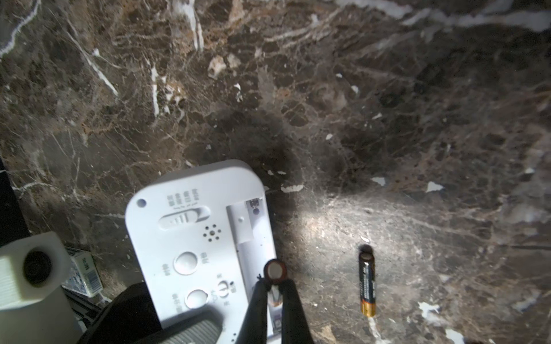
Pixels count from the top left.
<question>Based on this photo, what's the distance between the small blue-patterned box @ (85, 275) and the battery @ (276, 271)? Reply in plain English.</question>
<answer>That's roughly 37.3 cm.</answer>
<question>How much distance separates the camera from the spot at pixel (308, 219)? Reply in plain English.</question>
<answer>Close to 14.8 cm.</answer>
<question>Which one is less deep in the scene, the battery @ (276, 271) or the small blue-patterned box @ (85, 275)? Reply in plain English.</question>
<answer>It looks like the battery is nearer.</answer>
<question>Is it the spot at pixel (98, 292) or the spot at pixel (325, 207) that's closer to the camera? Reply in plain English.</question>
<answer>It looks like the spot at pixel (325, 207) is nearer.</answer>
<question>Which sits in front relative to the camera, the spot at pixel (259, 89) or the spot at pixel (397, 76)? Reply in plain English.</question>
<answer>the spot at pixel (397, 76)</answer>
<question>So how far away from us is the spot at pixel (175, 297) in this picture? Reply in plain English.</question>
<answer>Looks like 11.3 cm.</answer>
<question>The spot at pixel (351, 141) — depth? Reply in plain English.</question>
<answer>Maybe 12.3 cm.</answer>
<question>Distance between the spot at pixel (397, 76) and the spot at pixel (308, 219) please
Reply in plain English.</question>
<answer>10.1 cm</answer>
